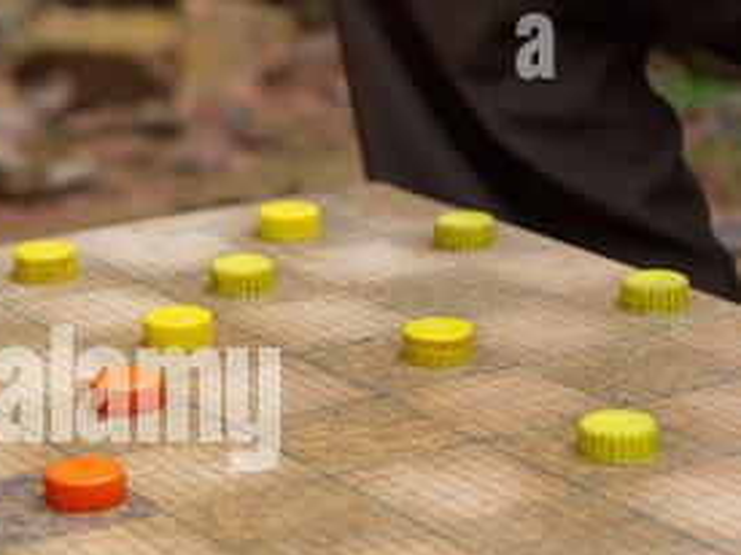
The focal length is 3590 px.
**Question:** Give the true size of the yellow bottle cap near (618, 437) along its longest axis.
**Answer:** 0.03 meters.

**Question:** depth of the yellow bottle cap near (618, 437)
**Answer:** 1.33 meters.

